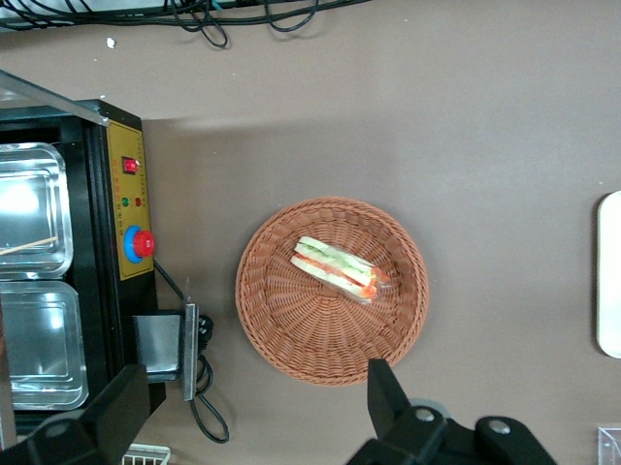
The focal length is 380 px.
Query: Which is at a greater distance from the camera, the reddish wicker basket at column 280, row 330 or the sandwich wedge at column 338, row 267?
Result: Measured from the camera, the farther of the reddish wicker basket at column 280, row 330 and the sandwich wedge at column 338, row 267 is the reddish wicker basket.
Query: What is the depth value of the point at column 352, row 416? A rough figure will do.
Result: The range from the camera to the point at column 352, row 416 is 25 inches.
Query: Depth estimate for the point at column 18, row 264, please. A rough figure will do.
Result: Relative to the camera, the point at column 18, row 264 sits at a depth of 21 inches.
Query: Tell me the distance from the camera to the point at column 241, row 60. A rough figure will do.
Result: The point at column 241, row 60 appears at a camera distance of 24 inches.
